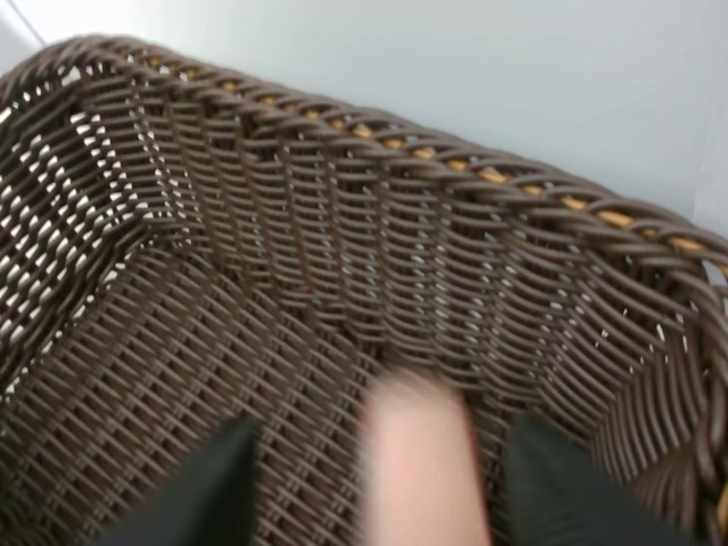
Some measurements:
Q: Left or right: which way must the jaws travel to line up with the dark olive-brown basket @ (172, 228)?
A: The answer is left.
